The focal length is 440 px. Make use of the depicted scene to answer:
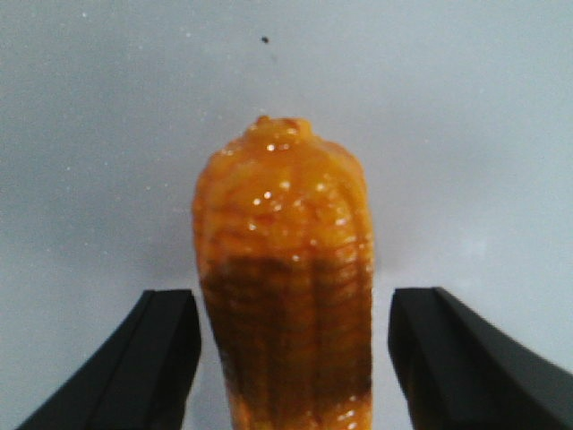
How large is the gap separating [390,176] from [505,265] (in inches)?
1.83

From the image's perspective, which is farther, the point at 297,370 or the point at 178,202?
the point at 178,202

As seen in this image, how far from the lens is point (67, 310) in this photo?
136mm

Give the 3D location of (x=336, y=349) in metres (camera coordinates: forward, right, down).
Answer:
(0.098, 0.012, 0.032)

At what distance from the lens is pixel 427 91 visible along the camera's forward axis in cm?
12.1

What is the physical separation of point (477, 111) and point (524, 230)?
0.04 meters

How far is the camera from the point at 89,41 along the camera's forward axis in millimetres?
115

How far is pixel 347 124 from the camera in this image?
0.12 metres

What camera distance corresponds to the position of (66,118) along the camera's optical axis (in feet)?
0.39

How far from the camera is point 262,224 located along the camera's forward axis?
0.293 ft

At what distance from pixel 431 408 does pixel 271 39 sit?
0.09 meters

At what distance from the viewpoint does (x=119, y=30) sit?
0.375ft

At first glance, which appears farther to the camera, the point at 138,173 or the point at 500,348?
the point at 138,173

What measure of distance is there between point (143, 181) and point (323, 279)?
63mm

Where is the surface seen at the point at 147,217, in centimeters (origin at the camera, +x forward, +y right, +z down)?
(12.8, -4.0, 0.4)

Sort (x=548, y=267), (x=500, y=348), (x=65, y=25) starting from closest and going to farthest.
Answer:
(x=500, y=348), (x=65, y=25), (x=548, y=267)

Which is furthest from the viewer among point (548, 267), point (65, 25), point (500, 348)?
point (548, 267)

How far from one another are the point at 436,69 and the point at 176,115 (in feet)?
0.23

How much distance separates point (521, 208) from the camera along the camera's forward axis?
0.430ft

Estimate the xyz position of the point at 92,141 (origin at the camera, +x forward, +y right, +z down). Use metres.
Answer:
(0.122, -0.052, -0.017)

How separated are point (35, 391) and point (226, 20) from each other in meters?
0.13

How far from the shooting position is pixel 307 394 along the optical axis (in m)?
0.10
